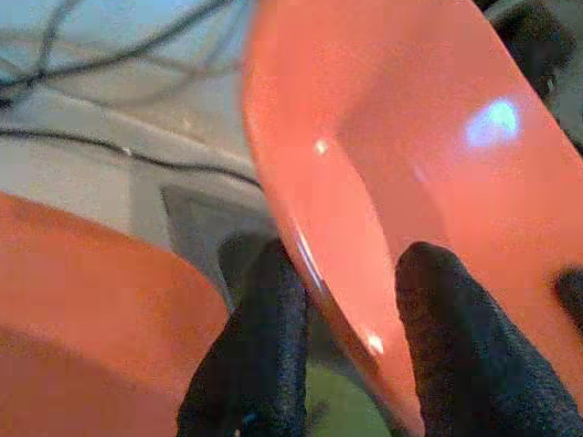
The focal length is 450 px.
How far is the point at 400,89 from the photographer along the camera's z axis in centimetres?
19.3

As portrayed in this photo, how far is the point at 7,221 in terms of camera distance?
24.4 centimetres

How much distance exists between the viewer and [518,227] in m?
0.21

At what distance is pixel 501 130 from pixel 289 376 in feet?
0.63

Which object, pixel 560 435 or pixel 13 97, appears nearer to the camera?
pixel 560 435

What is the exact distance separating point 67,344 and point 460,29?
22.1cm

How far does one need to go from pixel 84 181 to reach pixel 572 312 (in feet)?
1.15

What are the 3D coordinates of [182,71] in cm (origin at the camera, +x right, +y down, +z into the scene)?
(-10.8, -14.7, 46.0)

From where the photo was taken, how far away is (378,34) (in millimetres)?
173

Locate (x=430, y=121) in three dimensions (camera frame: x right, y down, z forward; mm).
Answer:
(63, -44, 204)

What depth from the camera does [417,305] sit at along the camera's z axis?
83mm

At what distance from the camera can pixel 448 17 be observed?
18.9cm

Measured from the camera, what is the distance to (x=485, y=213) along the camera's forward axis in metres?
0.21

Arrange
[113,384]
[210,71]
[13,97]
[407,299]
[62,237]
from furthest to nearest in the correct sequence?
[210,71] → [13,97] → [62,237] → [113,384] → [407,299]

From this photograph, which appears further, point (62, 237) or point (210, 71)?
point (210, 71)

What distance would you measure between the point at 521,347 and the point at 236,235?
37.1 centimetres

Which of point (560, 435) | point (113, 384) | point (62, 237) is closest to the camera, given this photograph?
point (560, 435)

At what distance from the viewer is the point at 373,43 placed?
0.17m

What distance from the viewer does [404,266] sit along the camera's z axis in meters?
0.09

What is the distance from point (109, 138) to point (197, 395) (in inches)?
16.82

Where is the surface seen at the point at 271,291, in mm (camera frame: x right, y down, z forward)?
(-3, 13, 77)

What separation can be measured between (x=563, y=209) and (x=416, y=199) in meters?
0.07

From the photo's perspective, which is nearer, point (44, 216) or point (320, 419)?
point (44, 216)
